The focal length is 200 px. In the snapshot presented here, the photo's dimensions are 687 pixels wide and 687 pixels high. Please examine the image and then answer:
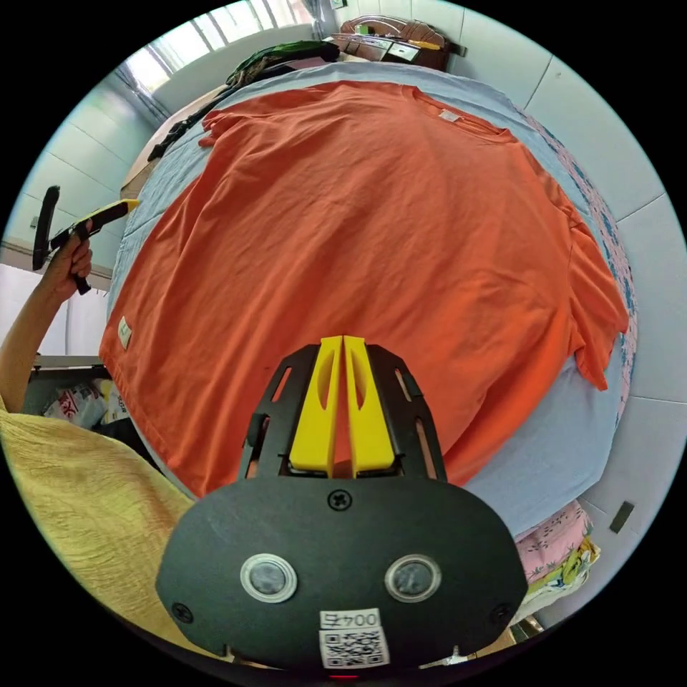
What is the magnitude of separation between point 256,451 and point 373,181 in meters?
0.194

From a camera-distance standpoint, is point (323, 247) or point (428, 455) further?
point (323, 247)

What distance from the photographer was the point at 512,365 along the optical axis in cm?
12.1

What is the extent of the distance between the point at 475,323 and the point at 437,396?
0.058 metres

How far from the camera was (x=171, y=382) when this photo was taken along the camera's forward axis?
13.7cm

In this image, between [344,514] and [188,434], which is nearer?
[344,514]

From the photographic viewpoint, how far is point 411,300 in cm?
12.7

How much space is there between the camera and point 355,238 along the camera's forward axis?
13.0cm

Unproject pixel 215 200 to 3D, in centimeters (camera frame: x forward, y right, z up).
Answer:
(13.5, -12.5, 14.1)

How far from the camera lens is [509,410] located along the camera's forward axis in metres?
0.120

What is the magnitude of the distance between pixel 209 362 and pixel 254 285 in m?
0.070

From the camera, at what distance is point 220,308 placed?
0.135 metres

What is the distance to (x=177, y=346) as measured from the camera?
13.7 centimetres

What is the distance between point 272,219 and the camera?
0.134 meters

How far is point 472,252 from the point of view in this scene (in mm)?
125

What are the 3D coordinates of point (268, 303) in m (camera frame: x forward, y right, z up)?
(0.133, -0.054, 0.031)

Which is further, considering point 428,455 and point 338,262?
point 338,262

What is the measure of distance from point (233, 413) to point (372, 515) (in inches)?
5.16

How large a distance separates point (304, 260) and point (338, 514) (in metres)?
0.141

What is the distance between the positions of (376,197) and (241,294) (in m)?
0.128

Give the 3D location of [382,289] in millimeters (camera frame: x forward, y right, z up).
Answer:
(130, 25, 39)
